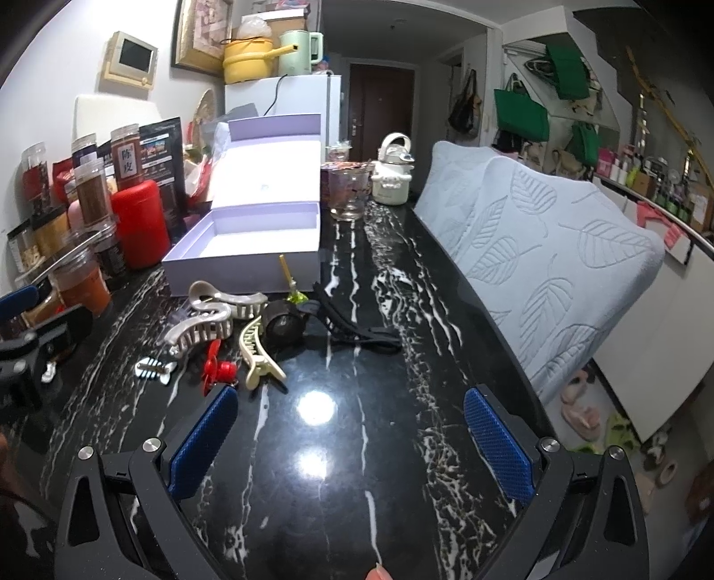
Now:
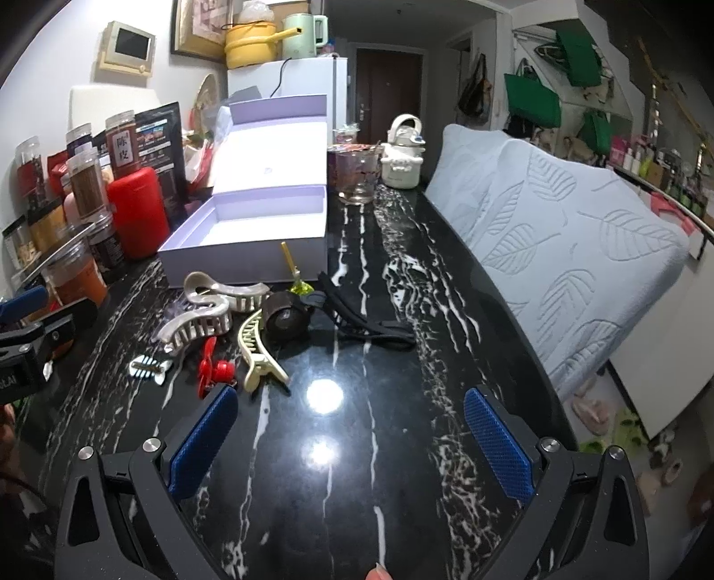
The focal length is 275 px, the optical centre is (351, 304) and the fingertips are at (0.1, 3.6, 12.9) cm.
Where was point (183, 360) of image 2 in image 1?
[187, 362]
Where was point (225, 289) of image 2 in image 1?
[226, 297]
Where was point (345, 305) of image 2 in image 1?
[337, 313]
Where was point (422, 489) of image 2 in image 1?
[409, 475]
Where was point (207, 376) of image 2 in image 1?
[212, 375]
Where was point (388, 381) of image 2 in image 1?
[377, 380]
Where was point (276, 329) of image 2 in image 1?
[274, 334]
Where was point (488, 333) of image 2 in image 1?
[472, 340]
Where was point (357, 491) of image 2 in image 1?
[349, 477]
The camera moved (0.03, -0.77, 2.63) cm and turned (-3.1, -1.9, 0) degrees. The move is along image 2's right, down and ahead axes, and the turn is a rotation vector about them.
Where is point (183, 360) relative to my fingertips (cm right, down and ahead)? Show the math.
In image 1: (187, 362)
Lens distortion: noticeable, but triangulation still works here
With the camera's turn undone = (187, 362) rotated by (3.1, 1.9, 0) degrees = (201, 346)
Shift in x = 201 - 183 = 18 px
Pixels from centre = 201 - 351 = -150 px
Depth = (focal length * move right - pixels from centre * move ahead) / shift = (275 * 0.03 - (-150) * 2.63) / 18 = (8.25 - (-394.5)) / 18 = 402.75 / 18 = 22.4 cm
Right of the camera ~ -16.1 cm
Down from the camera ~ 5.3 cm
From the fingertips = (right, down, depth) - fingertips = (-16.1, 5.3, 22.4) - (0.1, 3.6, 12.9) = (-16.2, 1.7, 9.5) cm
Would closing now pinch that exact spot? no
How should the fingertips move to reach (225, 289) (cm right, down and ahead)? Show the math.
In image 1: (226, 297)
Lens distortion: small
With the camera's turn undone = (226, 297) rotated by (3.1, 1.9, 0) degrees = (237, 282)
Shift in x = 237 - 225 = 12 px
Pixels from centre = 237 - 351 = -114 px
Depth = (focal length * move right - pixels from centre * move ahead) / shift = (275 * 0.03 - (-114) * 2.63) / 12 = (8.25 - (-299.82)) / 12 = 308.07 / 12 = 25.7 cm
Right of the camera ~ -12.8 cm
Down from the camera ~ -1.5 cm
From the fingertips = (right, down, depth) - fingertips = (-12.8, -1.5, 25.7) - (0.1, 3.6, 12.9) = (-12.9, -5.1, 12.8) cm
Would closing now pinch that exact spot? no
